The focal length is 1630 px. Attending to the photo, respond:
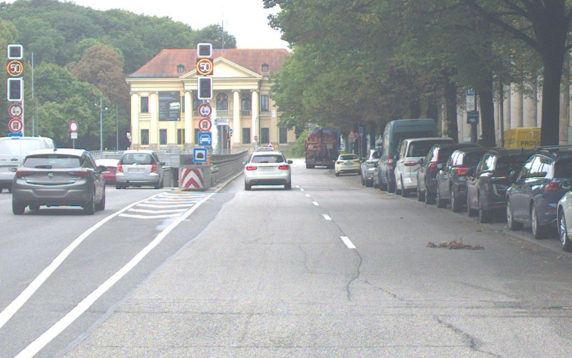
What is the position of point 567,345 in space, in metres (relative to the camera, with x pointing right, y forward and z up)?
(2.17, 12.54, -1.28)

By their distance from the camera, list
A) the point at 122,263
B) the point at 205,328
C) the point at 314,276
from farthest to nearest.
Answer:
the point at 122,263, the point at 314,276, the point at 205,328

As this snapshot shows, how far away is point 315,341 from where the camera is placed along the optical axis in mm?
12695

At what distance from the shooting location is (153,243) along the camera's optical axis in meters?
24.2

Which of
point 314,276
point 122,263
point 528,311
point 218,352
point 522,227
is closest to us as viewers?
point 218,352

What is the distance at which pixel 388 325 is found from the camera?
1389 centimetres

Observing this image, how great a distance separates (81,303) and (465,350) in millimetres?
4636

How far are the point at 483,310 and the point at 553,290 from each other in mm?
2288

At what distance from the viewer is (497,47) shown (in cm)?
5061

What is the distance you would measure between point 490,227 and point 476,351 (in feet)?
57.2

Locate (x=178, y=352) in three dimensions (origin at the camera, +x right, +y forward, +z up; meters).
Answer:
(-0.79, 11.91, -1.25)

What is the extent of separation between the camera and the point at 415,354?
39.3 feet

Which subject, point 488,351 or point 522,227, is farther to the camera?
point 522,227

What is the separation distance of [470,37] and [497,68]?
1.70 metres

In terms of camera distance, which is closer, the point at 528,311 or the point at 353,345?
the point at 353,345

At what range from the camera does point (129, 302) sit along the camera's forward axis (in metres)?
15.5

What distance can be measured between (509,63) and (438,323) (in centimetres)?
3816

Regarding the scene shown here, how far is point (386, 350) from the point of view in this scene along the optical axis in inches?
480

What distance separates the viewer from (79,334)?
12815 mm

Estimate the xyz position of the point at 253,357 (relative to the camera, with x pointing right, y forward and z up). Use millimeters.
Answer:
(-234, 11630, -1265)

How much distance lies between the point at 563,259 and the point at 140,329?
1015 cm

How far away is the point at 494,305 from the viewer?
1569cm

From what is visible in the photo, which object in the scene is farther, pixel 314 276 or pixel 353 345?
pixel 314 276
